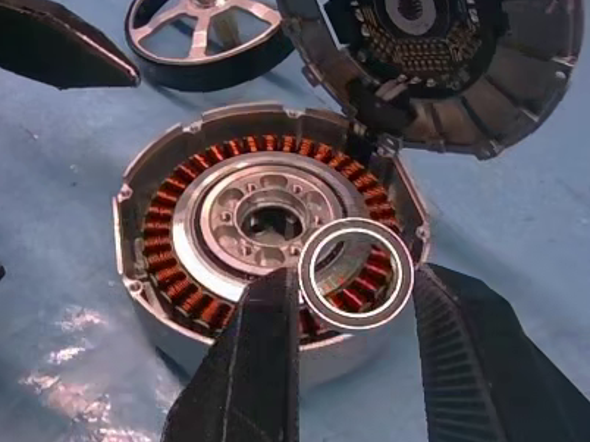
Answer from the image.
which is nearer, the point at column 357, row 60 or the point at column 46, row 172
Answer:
point at column 357, row 60
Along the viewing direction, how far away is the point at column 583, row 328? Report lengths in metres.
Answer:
0.20
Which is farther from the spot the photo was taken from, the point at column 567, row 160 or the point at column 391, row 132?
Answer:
point at column 567, row 160
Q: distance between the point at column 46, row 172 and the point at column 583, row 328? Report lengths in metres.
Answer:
0.20
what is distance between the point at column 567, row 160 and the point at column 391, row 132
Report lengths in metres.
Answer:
0.10
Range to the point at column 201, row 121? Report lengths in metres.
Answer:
0.20
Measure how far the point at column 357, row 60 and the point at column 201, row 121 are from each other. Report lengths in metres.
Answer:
0.06
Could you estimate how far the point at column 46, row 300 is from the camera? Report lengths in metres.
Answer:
0.19
